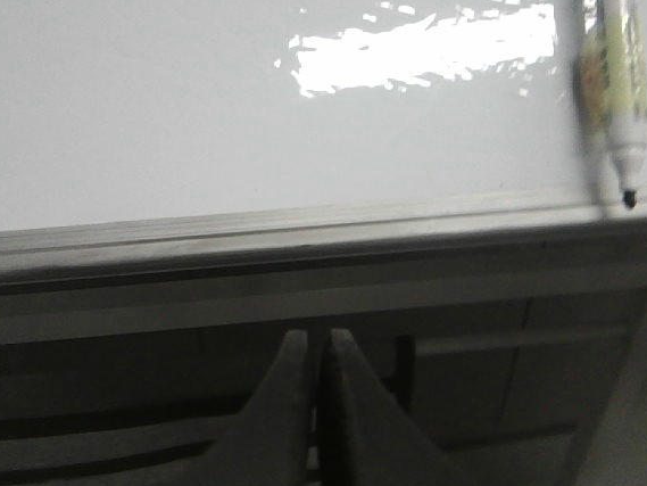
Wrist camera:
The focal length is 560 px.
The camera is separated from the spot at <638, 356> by 0.386 metres.
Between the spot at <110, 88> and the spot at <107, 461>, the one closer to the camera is the spot at <110, 88>.
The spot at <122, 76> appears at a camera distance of 0.255 metres.
